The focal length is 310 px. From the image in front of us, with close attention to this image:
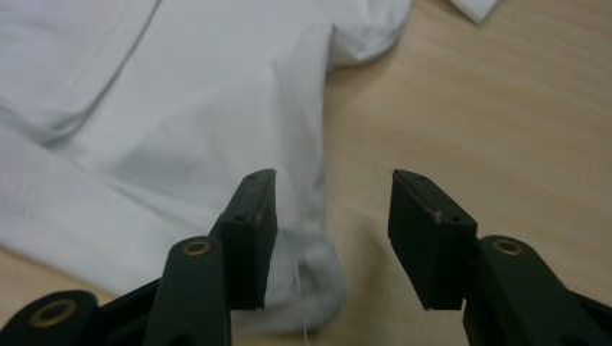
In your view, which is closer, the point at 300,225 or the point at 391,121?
the point at 300,225

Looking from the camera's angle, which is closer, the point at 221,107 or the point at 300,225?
the point at 300,225

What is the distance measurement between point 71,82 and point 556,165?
22.7cm

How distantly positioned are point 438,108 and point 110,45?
0.551 ft

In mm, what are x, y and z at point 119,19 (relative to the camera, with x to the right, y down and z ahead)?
(-98, -81, 164)

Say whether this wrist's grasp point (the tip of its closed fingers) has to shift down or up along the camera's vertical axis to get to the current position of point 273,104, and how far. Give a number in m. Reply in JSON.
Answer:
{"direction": "up", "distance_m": 0.037}

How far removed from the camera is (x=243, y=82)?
147mm

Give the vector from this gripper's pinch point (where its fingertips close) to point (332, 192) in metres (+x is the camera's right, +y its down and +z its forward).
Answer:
(0.003, 0.002, 0.026)

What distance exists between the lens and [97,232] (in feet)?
0.317

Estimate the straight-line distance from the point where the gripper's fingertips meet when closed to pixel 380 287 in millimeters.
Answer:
44

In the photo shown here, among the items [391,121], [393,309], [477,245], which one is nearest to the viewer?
[477,245]

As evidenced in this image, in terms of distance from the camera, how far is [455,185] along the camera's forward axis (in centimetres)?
14.4

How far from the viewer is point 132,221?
3.92 inches

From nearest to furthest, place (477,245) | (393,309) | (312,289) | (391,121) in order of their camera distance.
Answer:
(477,245) < (312,289) < (393,309) < (391,121)

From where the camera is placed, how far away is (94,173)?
0.355 ft

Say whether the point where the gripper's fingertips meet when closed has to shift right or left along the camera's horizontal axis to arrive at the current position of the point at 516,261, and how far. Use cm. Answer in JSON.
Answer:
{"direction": "right", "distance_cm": 3.4}

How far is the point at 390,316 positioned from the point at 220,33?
15.5 cm

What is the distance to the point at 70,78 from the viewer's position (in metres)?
0.134

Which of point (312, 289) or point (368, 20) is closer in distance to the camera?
point (312, 289)

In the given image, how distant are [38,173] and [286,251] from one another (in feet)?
0.282

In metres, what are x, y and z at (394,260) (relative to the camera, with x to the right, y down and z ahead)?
(0.036, 0.035, 0.126)

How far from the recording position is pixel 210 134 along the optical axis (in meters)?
0.126

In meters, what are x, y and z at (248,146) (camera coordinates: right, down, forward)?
(-0.023, -0.011, 0.126)

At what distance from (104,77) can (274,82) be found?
0.243ft

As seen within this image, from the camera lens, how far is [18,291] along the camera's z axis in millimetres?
91

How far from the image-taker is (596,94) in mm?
178

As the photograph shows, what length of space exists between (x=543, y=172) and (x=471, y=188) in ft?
0.133
